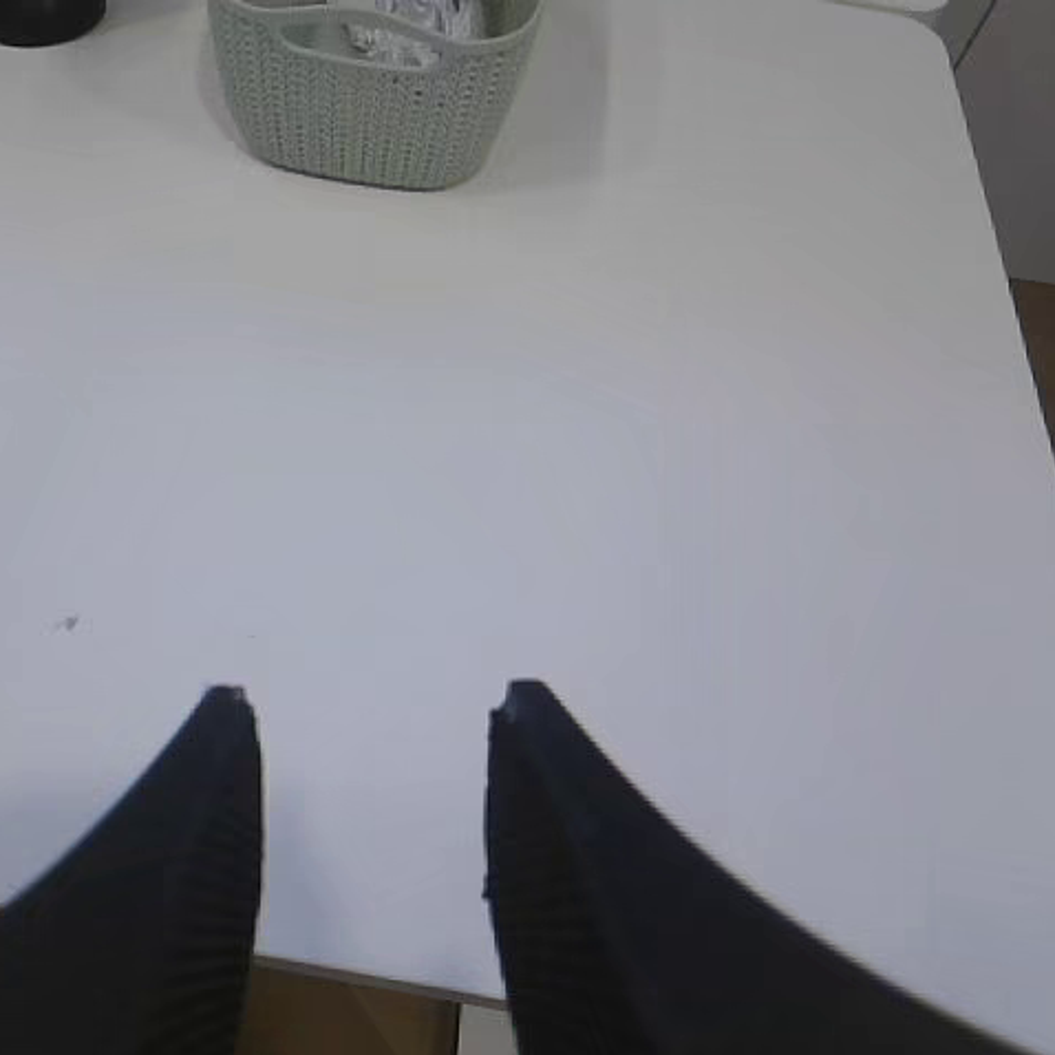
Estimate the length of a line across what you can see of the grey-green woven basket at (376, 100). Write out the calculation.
Real size ≈ 13.7 cm
Edges: (221, 96), (515, 96)
Size in the image = 515 − 221 = 294 px
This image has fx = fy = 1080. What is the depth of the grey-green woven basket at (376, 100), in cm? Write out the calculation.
Distance from the camera = focal length × real size / size in the image = 1080 × 13.7 / 294 = 50.3 cm
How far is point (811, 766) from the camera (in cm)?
38.0
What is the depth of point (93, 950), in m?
0.070
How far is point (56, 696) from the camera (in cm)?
37.1
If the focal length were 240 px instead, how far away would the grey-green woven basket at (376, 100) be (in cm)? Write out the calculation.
Distance from the camera = focal length × real size / size in the image = 240 × 13.7 / 294 = 11.2 cm
